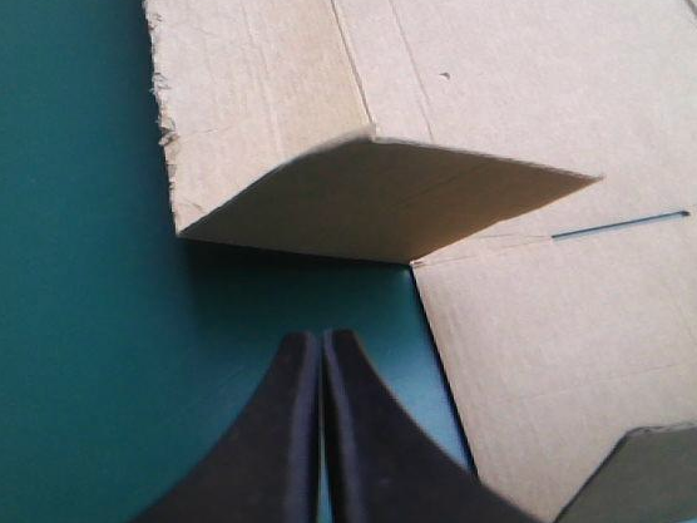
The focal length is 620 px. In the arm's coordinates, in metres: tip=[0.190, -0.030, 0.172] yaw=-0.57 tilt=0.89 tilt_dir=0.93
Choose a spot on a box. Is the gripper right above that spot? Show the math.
Box: pixel (377, 100)
Spot straight below the gripper: (296, 461)
Error right in the picture ≈ 0.039 m
Error up in the picture ≈ 0.157 m
Picture right, in the arm's axes = (cos(yaw), sin(yaw)) = (cos(-0.57), sin(-0.57)) = (0.842, -0.540)
Picture up, in the arm's axes = (-sin(yaw), cos(yaw)) = (0.540, 0.842)
Move = error right · picture right + error up · picture up = 0.039 · (0.842, -0.540) + 0.157 · (0.540, 0.842) = (0.118, 0.111) m
Target = tip + move = (0.190, -0.030) + (0.118, 0.111) = (0.308, 0.081) m
Length of the move = √(0.118² + 0.111²) = 0.162 m
Lined up (within 0.02 m)? 0.162 ≥ 0.02, so no
